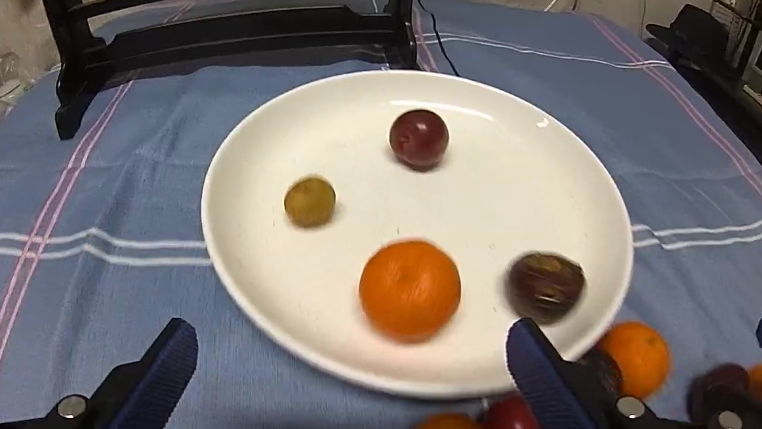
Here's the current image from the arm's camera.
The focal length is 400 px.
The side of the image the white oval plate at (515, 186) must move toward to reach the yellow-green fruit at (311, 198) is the left.
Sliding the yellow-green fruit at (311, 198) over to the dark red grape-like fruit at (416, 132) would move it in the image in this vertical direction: up.
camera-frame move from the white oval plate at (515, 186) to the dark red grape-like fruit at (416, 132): 2.8 inches left, 1.3 inches up and 0.5 inches back
